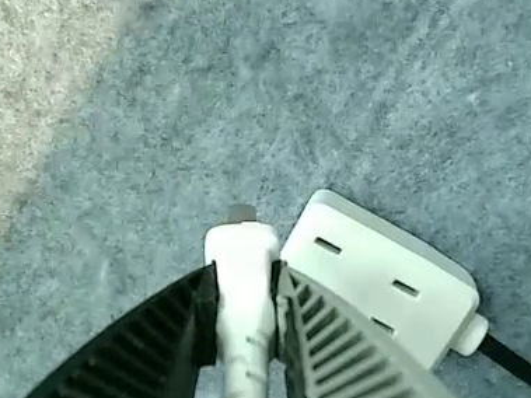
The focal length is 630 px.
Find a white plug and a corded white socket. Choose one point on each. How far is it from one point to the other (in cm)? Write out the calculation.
White plug: pixel (248, 314), depth ≈ 12.3 cm
Corded white socket: pixel (398, 279), depth ≈ 17.0 cm
Difference across the image ≈ 4.0 cm
Depth difference = 17.0 - 12.3 = 4.7 cm
Total distance = √(difference across the image² + depth difference²) = √(4.0² + 4.7²) = 6.2 cm
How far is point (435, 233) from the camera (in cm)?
19.0
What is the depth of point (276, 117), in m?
0.193
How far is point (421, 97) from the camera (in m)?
0.185
